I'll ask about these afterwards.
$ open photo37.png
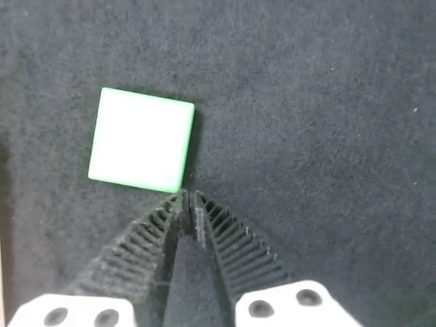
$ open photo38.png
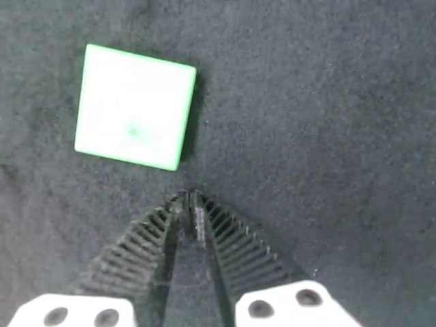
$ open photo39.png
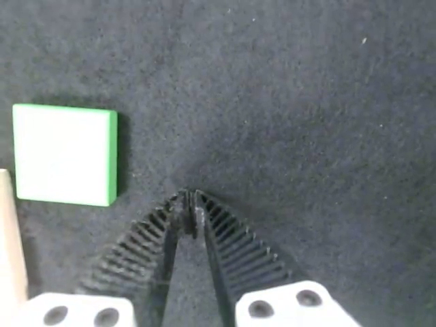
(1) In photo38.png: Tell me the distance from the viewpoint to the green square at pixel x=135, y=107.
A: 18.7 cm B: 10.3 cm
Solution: B
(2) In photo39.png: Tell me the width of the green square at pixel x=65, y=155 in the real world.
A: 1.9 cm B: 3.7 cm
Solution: B
